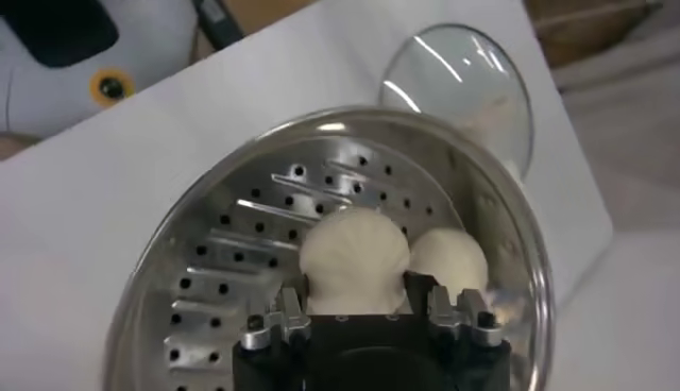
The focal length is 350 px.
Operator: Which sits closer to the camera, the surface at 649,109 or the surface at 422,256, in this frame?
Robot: The surface at 422,256.
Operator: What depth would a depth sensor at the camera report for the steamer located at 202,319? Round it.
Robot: About 0.23 m.
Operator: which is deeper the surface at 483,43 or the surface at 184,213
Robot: The surface at 483,43.
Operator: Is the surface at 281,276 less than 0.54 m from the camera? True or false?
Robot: True.
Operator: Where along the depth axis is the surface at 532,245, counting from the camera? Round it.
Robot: About 0.27 m.
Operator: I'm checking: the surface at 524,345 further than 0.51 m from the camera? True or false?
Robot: False.
